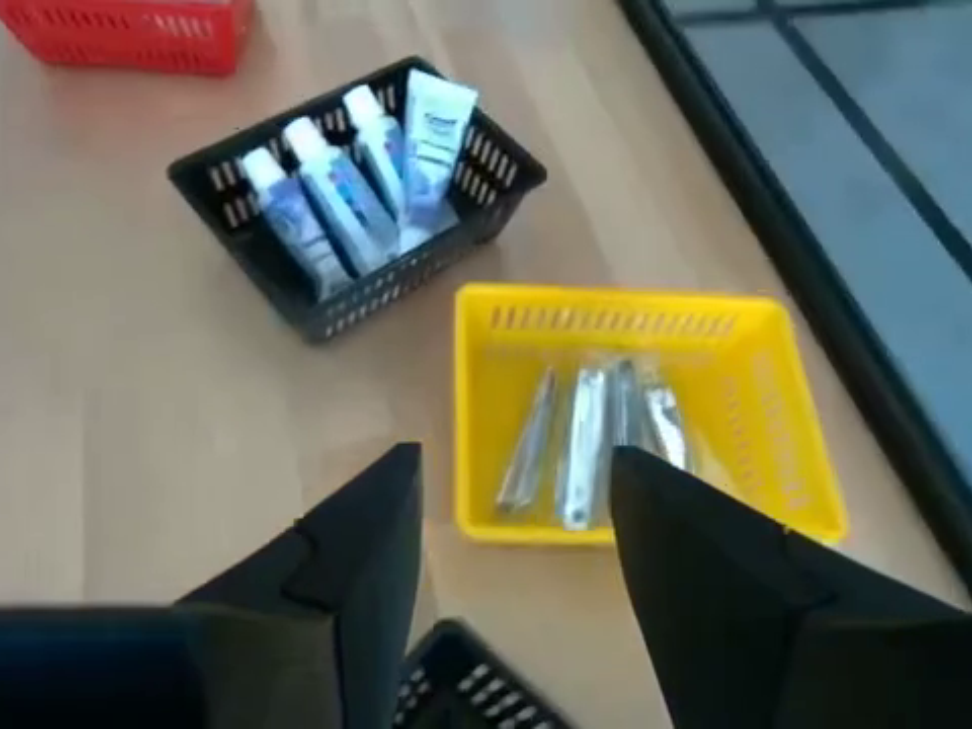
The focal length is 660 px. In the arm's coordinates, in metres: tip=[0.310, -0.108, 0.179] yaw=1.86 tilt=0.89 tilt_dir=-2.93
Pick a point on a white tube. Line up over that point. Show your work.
White tube: pixel (440, 102)
Where the gripper would land: (460, 610)
Offset right in the image ≈ -0.011 m
Offset up in the image ≈ 0.250 m
Image right, in the arm's axes = (cos(yaw), sin(yaw)) = (cos(1.86), sin(1.86)) = (-0.285, 0.958)
Image up, in the arm's axes = (-sin(yaw), cos(yaw)) = (-0.958, -0.285)
Move = offset right × image right + offset up × image up = -0.011 × (-0.285, 0.958) + 0.250 × (-0.958, -0.285) = (-0.236, -0.082) m
Goal = tip + move = (0.310, -0.108) + (-0.236, -0.082) = (0.074, -0.190) m
Length of the move = √((-0.236)² + (-0.082)²) = 0.250 m
Lined up before the move (within 0.02 m)? 0.250 ≥ 0.02, so no
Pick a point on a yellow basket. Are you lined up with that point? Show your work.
Yellow basket: pixel (531, 327)
Where the gripper would land: (460, 610)
Offset right in the image ≈ 0.035 m
Offset up in the image ≈ 0.128 m
Image right, in the arm's axes = (cos(yaw), sin(yaw)) = (cos(1.86), sin(1.86)) = (-0.285, 0.958)
Image up, in the arm's axes = (-sin(yaw), cos(yaw)) = (-0.958, -0.285)
Move = offset right × image right + offset up × image up = 0.035 × (-0.285, 0.958) + 0.128 × (-0.958, -0.285) = (-0.133, -0.003) m
Goal = tip + move = (0.310, -0.108) + (-0.133, -0.003) = (0.177, -0.111) m
Length of the move = √((-0.133)² + (-0.003)²) = 0.133 m
Lined up (within 0.02 m)? 0.133 ≥ 0.02, so no
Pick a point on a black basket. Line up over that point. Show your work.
Black basket: pixel (499, 173)
Where the gripper would land: (460, 610)
Offset right in the image ≈ 0.023 m
Offset up in the image ≈ 0.228 m
Image right, in the arm's axes = (cos(yaw), sin(yaw)) = (cos(1.86), sin(1.86)) = (-0.285, 0.958)
Image up, in the arm's axes = (-sin(yaw), cos(yaw)) = (-0.958, -0.285)
Move = offset right × image right + offset up × image up = 0.023 × (-0.285, 0.958) + 0.228 × (-0.958, -0.285) = (-0.225, -0.043) m
Goal = tip + move = (0.310, -0.108) + (-0.225, -0.043) = (0.085, -0.151) m
Length of the move = √((-0.225)² + (-0.043)²) = 0.229 m
Lined up before the move (within 0.02 m)? 0.229 ≥ 0.02, so no
